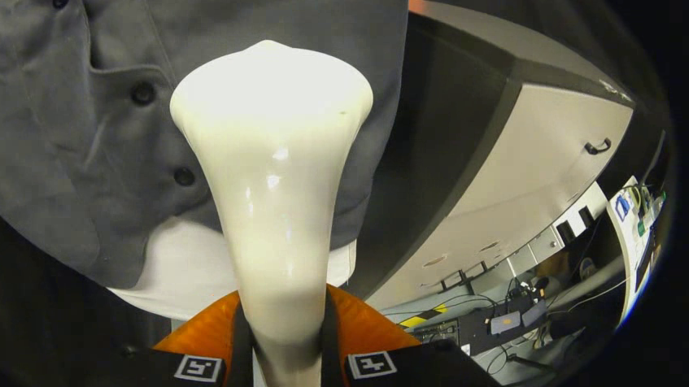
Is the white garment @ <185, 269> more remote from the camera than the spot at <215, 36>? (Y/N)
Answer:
Y
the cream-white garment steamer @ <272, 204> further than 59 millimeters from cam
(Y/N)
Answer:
Y
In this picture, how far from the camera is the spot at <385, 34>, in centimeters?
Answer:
around 15.0 centimeters
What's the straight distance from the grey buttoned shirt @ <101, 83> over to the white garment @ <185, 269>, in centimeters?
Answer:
around 22.9 centimeters
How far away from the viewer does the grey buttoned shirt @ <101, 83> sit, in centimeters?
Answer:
around 9.2 centimeters
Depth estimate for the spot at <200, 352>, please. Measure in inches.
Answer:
around 2.7 inches
